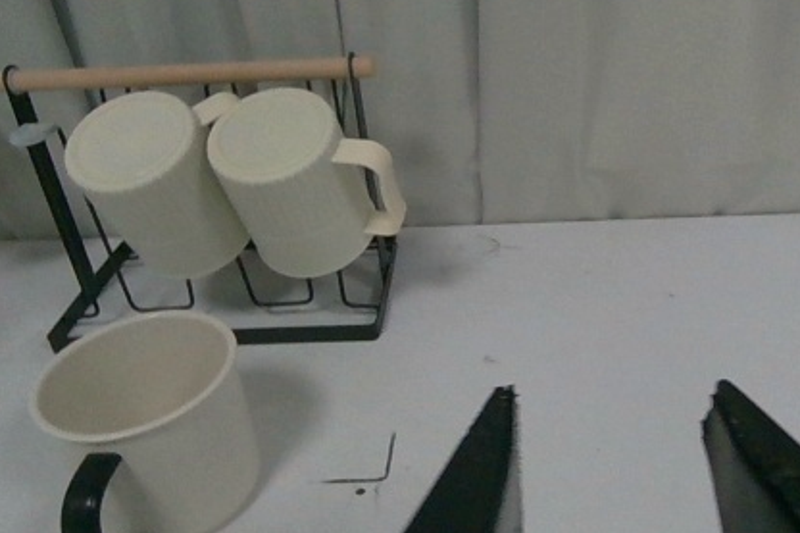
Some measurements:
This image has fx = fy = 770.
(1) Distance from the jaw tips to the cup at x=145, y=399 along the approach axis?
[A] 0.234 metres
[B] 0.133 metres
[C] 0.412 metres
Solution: A
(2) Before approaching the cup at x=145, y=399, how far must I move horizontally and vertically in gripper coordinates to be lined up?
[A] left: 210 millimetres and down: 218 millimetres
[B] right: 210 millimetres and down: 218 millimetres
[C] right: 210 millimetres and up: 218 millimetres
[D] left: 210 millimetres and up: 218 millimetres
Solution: A
